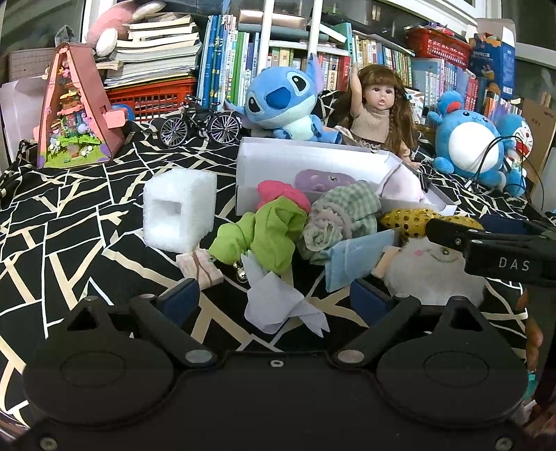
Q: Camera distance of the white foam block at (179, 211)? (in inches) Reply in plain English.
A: The z-distance from the camera to the white foam block at (179, 211) is 8 inches.
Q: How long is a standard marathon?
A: About 42.2 km
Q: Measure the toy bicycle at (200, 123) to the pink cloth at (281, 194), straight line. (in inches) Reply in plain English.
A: A straight line from the toy bicycle at (200, 123) to the pink cloth at (281, 194) would be 16 inches long.
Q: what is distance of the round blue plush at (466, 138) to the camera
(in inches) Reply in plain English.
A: The round blue plush at (466, 138) appears at a camera distance of 19 inches.
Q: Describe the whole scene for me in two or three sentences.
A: A table with a black cloth patterned in pale lines holds a white bin and a loose pile of small cloth items. Plush toys, a long-haired doll, a toy bicycle and a stack of papers or magazines sit further back, with shelves of books behind them. A dark gripper fills the bottom of the frame, and another dark arm-like part comes in from the right.
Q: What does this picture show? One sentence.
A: A black gripper faces a pile of small cloth items in front of a white bin, with toys and bookshelves behind.
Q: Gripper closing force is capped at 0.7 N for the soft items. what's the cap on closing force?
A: 0.7 N
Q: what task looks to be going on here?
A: Probably picking up or sorting cloth items
